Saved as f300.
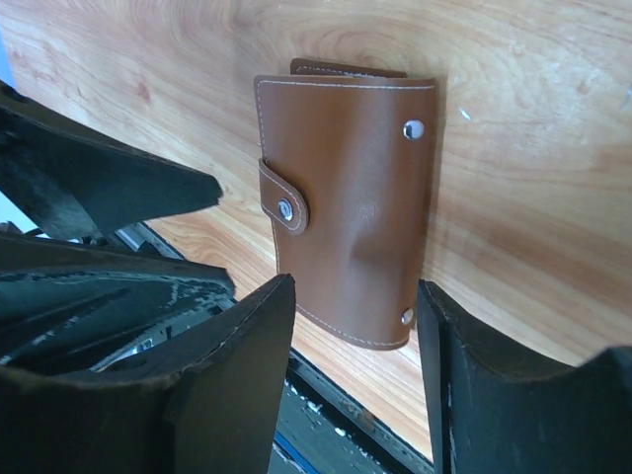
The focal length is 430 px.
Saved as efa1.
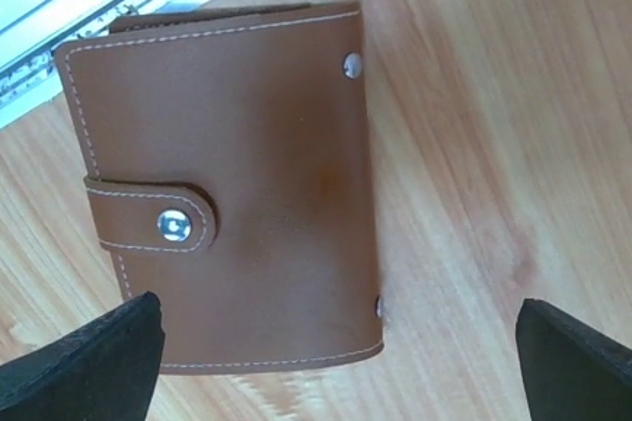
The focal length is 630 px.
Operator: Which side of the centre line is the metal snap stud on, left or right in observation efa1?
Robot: Left
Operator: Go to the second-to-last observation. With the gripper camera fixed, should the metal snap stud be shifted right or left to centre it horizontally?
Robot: Left
